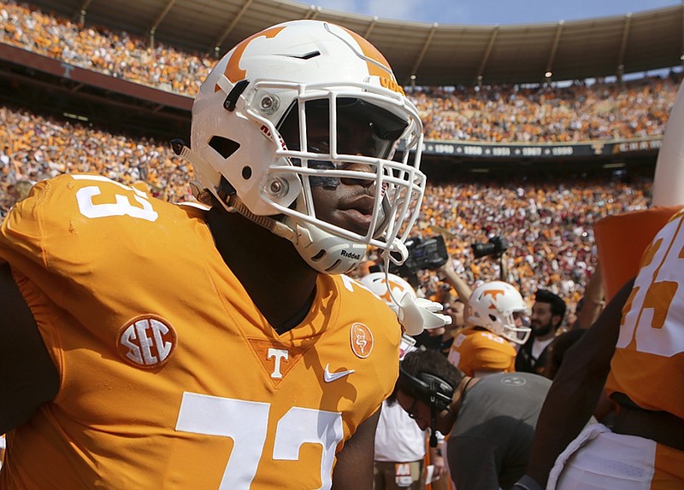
does the white helmet of teammate located at [296, 162] sit further than 2400 mm away from the lens
Answer in JSON. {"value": false}
What's the distance from my viewpoint to the helmet chin strap located at [229, 200]? Report lengths in millimetres. Answer in JSON. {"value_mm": 1139}
How much distance separates the camera from the spot at pixel [356, 192]? Report lengths in millimetres. Answer in JSON. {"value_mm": 1105}
Are the camera and the spot at pixel [599, 358] separated by more than 2800 mm? Answer in JSON. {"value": false}
Is the spot at pixel [360, 343] less than 3000 mm out from the lens? Answer in JSON. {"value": true}
I'd like the distance from the camera to the spot at pixel [232, 332]. Report lengths in millimetres. Answer in JSON. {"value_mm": 1069}
